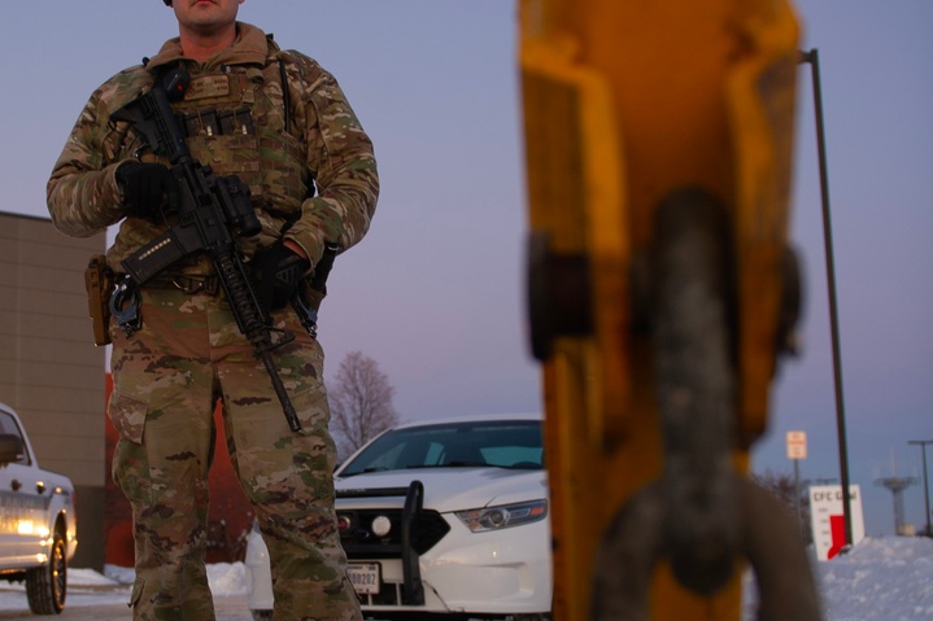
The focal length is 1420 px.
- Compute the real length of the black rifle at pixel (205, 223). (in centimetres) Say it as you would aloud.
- eighty-one centimetres
